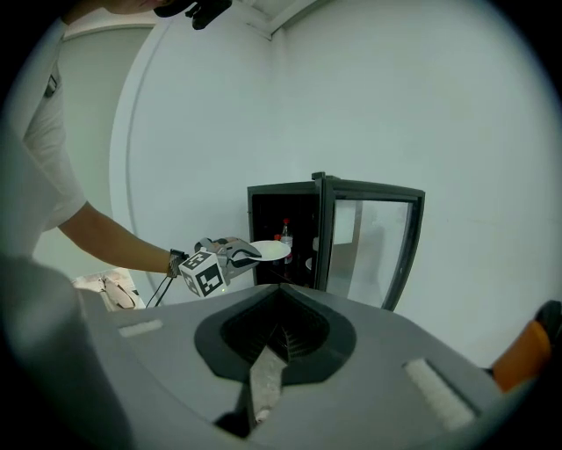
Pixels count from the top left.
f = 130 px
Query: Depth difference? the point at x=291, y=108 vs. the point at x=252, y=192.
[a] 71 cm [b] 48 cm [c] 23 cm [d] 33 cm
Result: [c] 23 cm
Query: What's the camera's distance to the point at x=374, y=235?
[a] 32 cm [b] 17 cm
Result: [a] 32 cm
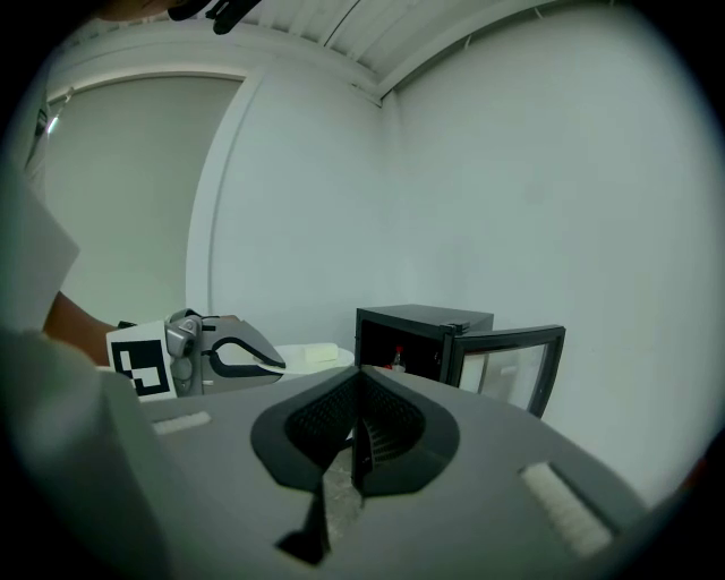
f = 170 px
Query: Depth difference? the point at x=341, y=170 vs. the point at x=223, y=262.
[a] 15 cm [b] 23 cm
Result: [b] 23 cm
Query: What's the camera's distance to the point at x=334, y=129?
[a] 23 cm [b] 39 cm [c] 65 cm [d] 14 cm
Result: [c] 65 cm
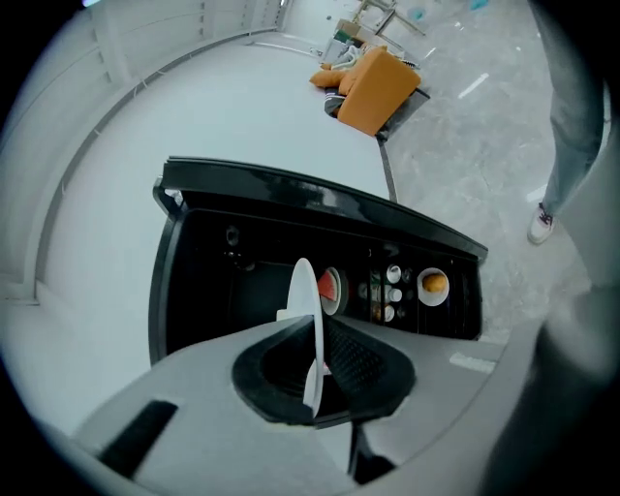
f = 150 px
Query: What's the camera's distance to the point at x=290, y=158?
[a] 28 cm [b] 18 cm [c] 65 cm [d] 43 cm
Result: [c] 65 cm
